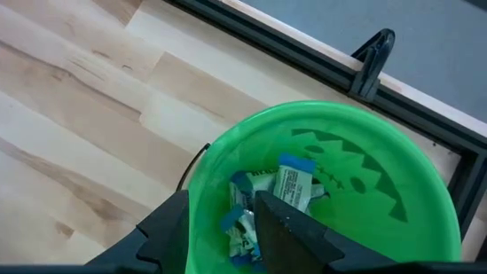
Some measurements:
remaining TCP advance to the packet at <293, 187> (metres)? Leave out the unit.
0.124
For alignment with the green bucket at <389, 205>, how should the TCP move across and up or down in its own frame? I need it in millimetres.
right 126, down 50
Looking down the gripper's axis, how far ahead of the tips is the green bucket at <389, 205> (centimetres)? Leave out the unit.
8.8
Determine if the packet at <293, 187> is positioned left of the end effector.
no
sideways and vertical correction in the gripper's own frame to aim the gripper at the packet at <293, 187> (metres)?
right 0.066, down 0.053
